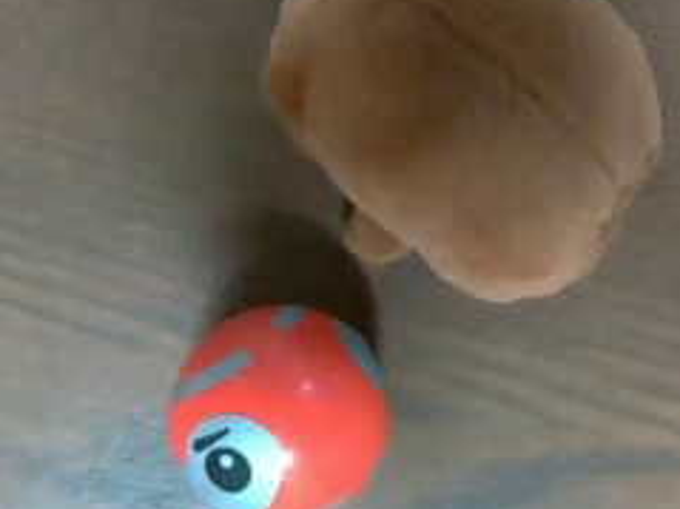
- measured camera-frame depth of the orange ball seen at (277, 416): 22.3 centimeters
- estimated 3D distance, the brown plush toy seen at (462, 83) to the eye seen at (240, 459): 10.4 centimeters
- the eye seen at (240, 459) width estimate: 2.6 centimeters
